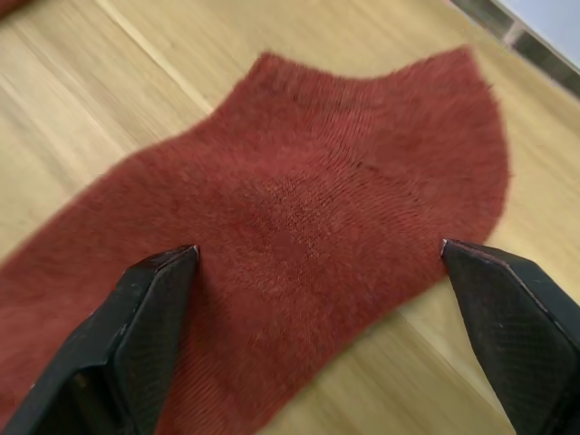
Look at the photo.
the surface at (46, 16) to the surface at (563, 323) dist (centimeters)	18.2
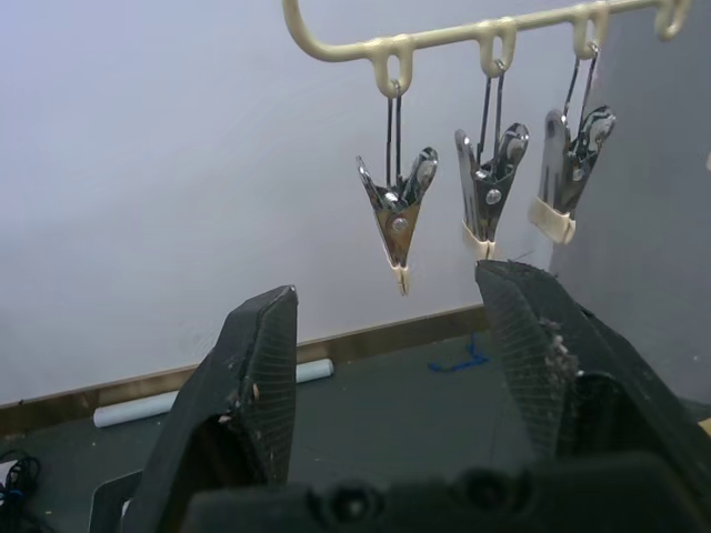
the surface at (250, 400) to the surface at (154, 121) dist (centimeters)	63.8
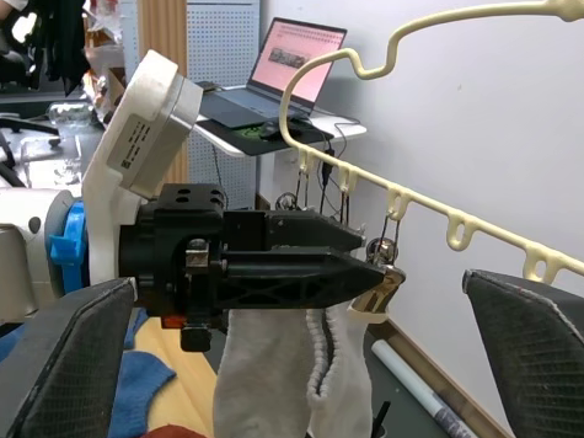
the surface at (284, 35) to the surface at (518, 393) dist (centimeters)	141.2
